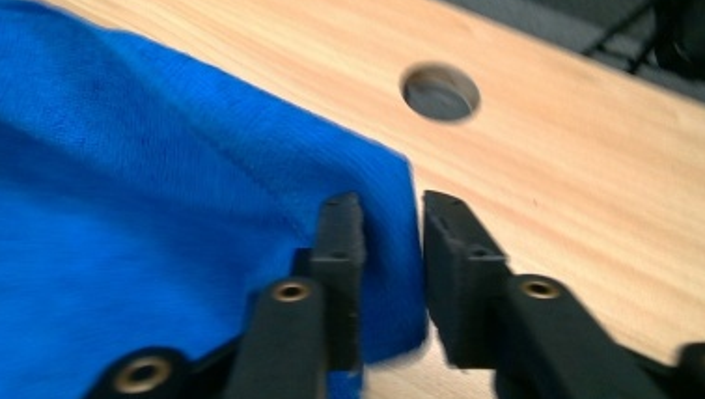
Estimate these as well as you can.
[request] What's the difference between how far the spot at (x=163, y=8) is and how far the cloth @ (x=148, y=204) is from the camera?
[reply] Looks like 0.07 meters.
[request] What's the difference between how far the spot at (x=552, y=138) is and how far the spot at (x=640, y=347) is from the camera?
[reply] Looks like 0.06 meters.
[request] What's the difference between how far the spot at (x=698, y=62) is and how far the spot at (x=345, y=163) is from the camera?
[reply] Looks like 0.60 meters.
[request] What's the difference between how far the spot at (x=230, y=280) is and how far the spot at (x=271, y=370) is from the camera?
[reply] Looks like 0.12 meters.
[request] Measure the straight-line distance from the spot at (x=552, y=138) to the cloth @ (x=148, y=204).
[reply] It's about 0.22 meters.
